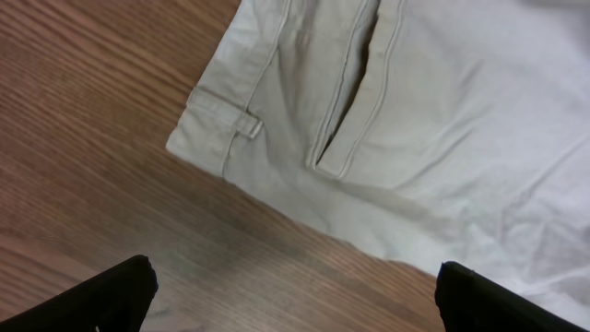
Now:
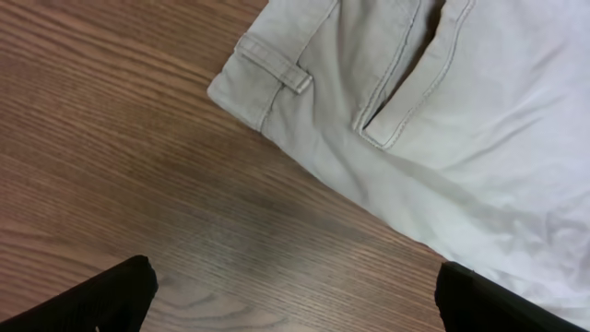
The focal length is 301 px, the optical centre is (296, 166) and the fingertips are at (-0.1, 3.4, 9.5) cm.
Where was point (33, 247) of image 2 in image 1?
out of view
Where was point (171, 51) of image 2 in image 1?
[172, 62]
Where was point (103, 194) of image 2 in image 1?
[71, 190]
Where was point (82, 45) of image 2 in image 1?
[80, 39]
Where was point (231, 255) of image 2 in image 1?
[195, 271]
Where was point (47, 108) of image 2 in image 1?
[29, 94]
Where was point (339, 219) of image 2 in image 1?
[306, 249]
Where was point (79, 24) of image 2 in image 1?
[82, 18]
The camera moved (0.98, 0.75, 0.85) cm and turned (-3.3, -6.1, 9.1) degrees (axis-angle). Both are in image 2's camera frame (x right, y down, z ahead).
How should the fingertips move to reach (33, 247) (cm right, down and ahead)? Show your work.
In image 1: out of view, so can't triangulate
Depth by eye ≈ 23.3 cm
Right of the camera ≈ -20.7 cm
Down from the camera ≈ 6.3 cm
From the fingertips = (right, down, depth) − fingertips = (-20.7, 6.3, 23.3) − (-0.1, 3.4, 9.5) = (-20.6, 2.9, 13.8) cm
Is that point where the fingertips would close? no
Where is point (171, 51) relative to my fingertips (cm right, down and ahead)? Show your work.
In image 1: (172, 62)
Lens distortion: small
Corrected for the turn = (172, 62) rotated by (3.3, 6.1, -9.1) degrees = (190, 65)
Disparity in x = 190 − 171 = 19 px
Pixels from centre = 190 − 296 = -106 px
Depth = (focal length × move right − pixels from centre × move ahead) / disparity = (301 × 0.98 − (-106) × 0.85) / 19 = (294.98 − (-90.1)) / 19 = 385.08 / 19 = 20.3 cm
Right of the camera ≈ -8.5 cm
Down from the camera ≈ -7.9 cm
From the fingertips = (right, down, depth) − fingertips = (-8.5, -7.9, 20.3) − (-0.1, 3.4, 9.5) = (-8.4, -11.3, 10.8) cm
Is that point where the fingertips would close? no
